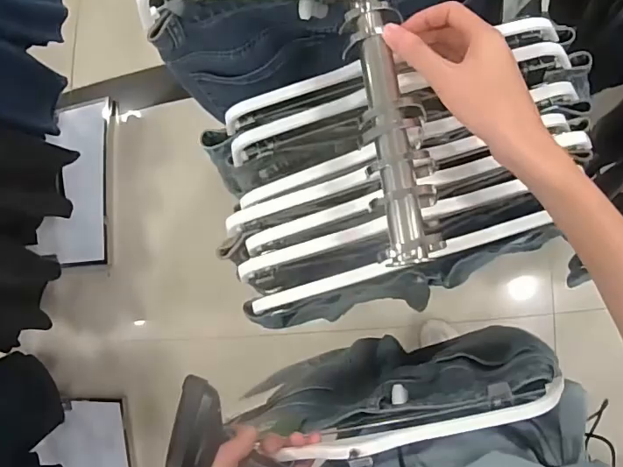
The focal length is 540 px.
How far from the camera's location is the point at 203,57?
0.497 metres

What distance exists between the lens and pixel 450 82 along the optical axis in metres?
0.355

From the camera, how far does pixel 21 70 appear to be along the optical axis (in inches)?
44.10

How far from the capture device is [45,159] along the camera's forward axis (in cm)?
118.3

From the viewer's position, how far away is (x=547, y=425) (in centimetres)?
46.6

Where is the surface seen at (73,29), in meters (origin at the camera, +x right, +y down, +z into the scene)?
(-0.926, -0.814, 1.875)

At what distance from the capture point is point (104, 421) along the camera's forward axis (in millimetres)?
1719

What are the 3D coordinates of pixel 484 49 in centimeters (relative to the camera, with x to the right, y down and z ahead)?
(11.9, -12.9, 34.7)

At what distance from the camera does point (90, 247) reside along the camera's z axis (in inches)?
71.13

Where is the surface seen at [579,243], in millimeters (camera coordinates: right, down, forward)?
(190, 4, 353)

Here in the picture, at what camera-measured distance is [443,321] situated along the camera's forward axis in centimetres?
155.6

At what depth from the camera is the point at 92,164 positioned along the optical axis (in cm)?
179.6
